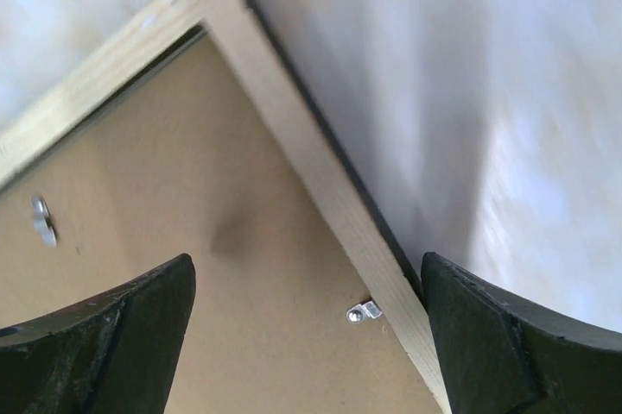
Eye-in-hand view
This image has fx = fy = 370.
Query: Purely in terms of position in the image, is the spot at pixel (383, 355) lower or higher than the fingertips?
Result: In the image, the spot at pixel (383, 355) appears lower than the fingertips.
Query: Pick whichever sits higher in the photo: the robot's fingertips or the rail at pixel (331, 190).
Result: In the photo, the rail at pixel (331, 190) appears higher than the robot's fingertips.
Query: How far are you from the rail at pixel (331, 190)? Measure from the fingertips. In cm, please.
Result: 3.0cm in a straight line.
